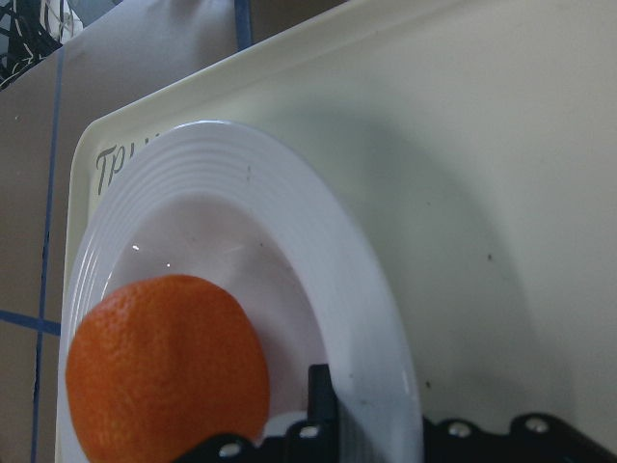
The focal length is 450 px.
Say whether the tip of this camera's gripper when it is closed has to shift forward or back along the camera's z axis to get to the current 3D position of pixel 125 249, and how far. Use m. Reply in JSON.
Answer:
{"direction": "forward", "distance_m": 0.058}

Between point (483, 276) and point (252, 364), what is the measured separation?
95 mm

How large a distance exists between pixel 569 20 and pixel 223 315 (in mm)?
155

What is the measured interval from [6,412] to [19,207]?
0.616ft

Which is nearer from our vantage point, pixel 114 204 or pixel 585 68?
pixel 585 68

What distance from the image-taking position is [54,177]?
1.227 feet

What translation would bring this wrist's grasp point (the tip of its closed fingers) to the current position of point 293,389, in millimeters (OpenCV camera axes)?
(-19, 6, 21)

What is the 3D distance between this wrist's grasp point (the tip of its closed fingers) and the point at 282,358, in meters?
0.035

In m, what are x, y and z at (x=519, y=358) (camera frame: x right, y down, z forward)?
(0.062, 0.038, 0.133)

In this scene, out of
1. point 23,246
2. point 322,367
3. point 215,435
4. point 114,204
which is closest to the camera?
point 215,435

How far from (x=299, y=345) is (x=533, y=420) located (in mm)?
93

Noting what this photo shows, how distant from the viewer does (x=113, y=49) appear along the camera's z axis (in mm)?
323

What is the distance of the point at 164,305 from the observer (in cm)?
16.6

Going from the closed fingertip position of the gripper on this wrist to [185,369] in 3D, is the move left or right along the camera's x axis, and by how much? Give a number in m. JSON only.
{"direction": "left", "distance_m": 0.056}

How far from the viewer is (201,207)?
0.614ft

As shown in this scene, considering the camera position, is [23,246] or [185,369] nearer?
[185,369]

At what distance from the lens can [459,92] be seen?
152mm

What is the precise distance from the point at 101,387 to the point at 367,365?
0.094 metres

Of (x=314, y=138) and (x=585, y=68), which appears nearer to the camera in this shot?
(x=585, y=68)

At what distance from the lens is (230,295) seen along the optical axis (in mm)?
192

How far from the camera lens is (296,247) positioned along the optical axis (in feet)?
0.474

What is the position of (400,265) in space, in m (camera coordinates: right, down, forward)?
(0.032, 0.012, 0.161)

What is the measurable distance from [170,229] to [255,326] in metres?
0.059

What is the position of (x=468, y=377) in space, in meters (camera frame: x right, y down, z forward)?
(0.050, 0.046, 0.142)

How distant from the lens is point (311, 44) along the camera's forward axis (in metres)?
0.192

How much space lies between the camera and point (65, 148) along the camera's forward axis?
365 mm

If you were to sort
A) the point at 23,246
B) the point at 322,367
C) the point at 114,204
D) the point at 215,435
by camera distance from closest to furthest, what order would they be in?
the point at 215,435
the point at 322,367
the point at 114,204
the point at 23,246
